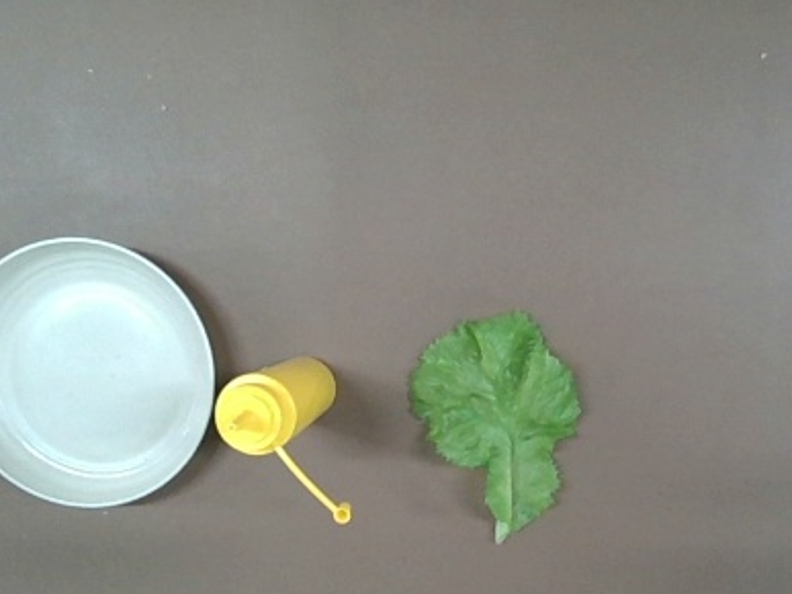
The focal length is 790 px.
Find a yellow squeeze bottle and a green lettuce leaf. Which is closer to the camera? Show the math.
Yellow squeeze bottle: at (269, 404), depth ~ 44.6 cm
Green lettuce leaf: at (496, 402), depth ~ 57.8 cm
Depths: 44.6 < 57.8
Closer to the camera: yellow squeeze bottle
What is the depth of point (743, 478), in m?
0.597
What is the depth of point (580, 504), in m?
0.603
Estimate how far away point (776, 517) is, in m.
0.600
